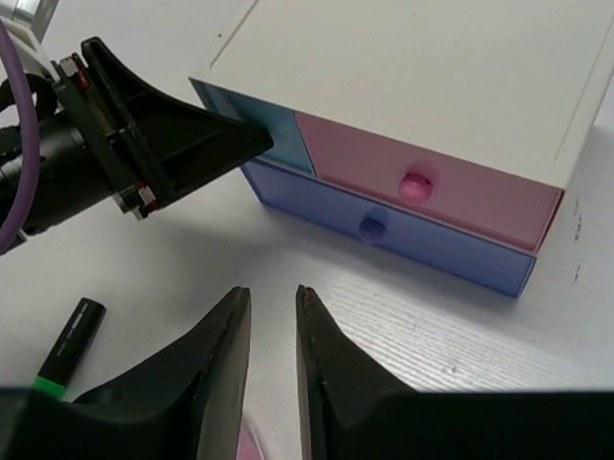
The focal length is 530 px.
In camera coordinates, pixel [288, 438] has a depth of 14.8 inches.
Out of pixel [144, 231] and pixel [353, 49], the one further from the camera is pixel [144, 231].
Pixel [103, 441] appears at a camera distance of 1.7 inches.
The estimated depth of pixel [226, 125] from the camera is 13.0 inches.
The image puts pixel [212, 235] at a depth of 18.5 inches.
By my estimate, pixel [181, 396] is 2.9 inches from the camera.
